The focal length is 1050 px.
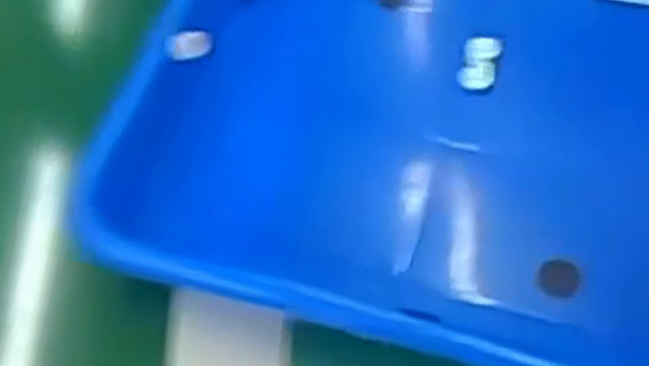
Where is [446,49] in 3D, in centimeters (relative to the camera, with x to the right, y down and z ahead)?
(5.1, -5.5, 43.1)

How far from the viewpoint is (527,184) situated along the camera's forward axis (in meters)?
0.399

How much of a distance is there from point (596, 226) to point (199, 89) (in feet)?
0.538

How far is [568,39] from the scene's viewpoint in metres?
0.431

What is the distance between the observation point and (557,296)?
37.5 centimetres

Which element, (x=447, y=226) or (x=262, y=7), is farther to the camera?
(x=262, y=7)

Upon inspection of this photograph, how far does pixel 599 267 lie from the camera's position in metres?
0.380

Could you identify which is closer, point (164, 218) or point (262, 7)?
point (164, 218)

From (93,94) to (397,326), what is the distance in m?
1.249

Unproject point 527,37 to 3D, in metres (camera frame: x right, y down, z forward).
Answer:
(0.084, -0.060, 0.429)

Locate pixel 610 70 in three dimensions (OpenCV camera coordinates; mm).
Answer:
(117, -46, 421)

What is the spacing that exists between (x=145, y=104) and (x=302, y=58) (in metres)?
0.069

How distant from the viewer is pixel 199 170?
409mm

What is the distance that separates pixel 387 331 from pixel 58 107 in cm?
121.5

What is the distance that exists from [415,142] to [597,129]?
7.2 centimetres

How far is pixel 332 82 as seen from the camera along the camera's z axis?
1.417 feet

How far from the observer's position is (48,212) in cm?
143.9

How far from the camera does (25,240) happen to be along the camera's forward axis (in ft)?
4.658

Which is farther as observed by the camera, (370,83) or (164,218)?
(370,83)

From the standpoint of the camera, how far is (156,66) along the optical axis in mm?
417

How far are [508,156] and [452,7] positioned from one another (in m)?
0.074
